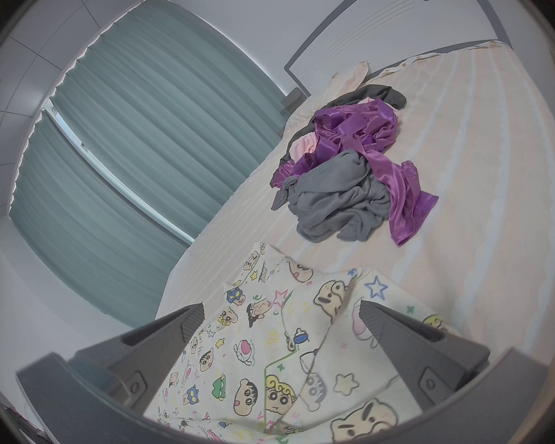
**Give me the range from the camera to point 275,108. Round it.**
about 148 cm

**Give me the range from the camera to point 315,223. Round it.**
about 23 cm

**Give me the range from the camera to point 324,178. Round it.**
about 22 cm

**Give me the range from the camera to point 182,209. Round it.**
about 140 cm

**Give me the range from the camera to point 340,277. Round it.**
about 16 cm

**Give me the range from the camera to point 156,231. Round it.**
about 136 cm

